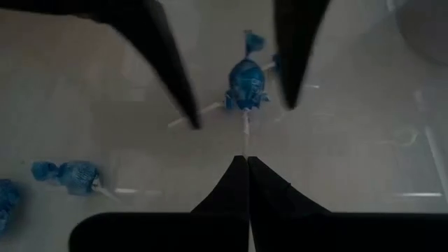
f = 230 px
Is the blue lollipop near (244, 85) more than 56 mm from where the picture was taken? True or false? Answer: True
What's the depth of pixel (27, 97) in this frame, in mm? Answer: Its depth is about 171 mm.
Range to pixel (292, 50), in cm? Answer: Around 10.7 cm.
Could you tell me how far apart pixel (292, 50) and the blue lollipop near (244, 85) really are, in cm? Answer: About 2.9 cm apart.
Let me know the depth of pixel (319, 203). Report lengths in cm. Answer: Its depth is about 19.3 cm.
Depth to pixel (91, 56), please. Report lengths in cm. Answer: That's 19.2 cm.
